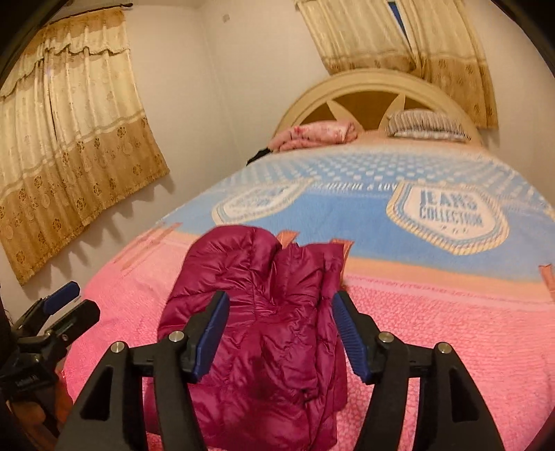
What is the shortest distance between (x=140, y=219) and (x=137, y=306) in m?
1.415

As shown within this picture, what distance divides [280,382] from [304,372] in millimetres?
27

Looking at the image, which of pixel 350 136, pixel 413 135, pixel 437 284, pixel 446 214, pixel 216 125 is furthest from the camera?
pixel 216 125

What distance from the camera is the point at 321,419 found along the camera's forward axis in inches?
5.76

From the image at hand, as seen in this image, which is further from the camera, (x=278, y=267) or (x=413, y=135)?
(x=413, y=135)

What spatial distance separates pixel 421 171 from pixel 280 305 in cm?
69.3

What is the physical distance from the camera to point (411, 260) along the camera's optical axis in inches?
12.35

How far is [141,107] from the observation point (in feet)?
3.949

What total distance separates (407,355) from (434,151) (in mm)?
1149

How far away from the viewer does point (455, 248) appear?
11.78 inches

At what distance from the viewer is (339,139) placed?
1.199m

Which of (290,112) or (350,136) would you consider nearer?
(350,136)

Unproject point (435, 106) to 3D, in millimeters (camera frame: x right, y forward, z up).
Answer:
(1147, 1035, 981)

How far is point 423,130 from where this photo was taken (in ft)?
3.322

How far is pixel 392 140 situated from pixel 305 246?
116.8 centimetres

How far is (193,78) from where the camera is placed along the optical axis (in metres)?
1.605

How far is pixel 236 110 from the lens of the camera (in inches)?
78.48

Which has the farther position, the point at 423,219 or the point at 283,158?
the point at 283,158

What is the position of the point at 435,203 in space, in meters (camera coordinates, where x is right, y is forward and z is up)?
(0.391, 0.427, 0.089)

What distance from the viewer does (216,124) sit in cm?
200.3

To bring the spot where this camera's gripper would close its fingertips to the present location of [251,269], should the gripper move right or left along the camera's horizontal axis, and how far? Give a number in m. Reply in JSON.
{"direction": "left", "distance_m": 0.046}

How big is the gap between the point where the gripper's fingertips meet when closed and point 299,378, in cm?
12.1

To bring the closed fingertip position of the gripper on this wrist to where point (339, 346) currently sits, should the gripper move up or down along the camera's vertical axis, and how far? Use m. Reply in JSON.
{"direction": "down", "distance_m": 0.083}

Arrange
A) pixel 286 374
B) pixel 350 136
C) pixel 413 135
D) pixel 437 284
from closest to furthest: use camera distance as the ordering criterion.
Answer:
1. pixel 286 374
2. pixel 437 284
3. pixel 413 135
4. pixel 350 136

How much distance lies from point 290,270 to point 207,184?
1977 mm

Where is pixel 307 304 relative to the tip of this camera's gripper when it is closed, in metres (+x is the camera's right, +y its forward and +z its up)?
(0.034, 0.132, -0.046)

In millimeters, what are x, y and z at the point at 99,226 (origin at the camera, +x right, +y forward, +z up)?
(-1339, 1158, 93)
